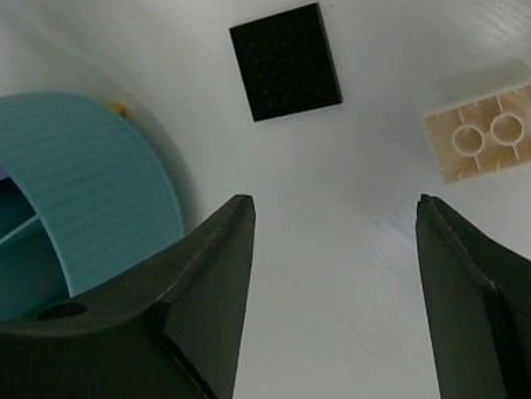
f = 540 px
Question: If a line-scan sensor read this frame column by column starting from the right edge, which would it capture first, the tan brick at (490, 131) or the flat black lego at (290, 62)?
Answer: the tan brick

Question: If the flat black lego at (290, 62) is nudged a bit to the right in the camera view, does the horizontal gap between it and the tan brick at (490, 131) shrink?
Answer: yes

